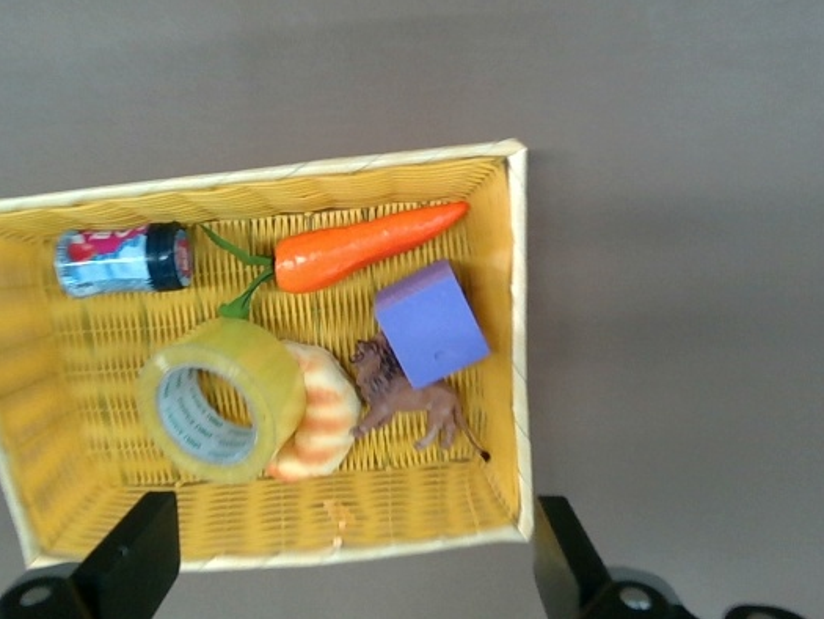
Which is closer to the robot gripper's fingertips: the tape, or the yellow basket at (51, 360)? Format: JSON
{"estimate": "tape"}

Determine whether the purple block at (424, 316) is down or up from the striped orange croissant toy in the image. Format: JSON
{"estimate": "up"}

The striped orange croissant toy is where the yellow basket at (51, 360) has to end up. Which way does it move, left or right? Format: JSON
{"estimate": "right"}

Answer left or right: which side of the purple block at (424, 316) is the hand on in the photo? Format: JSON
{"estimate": "left"}

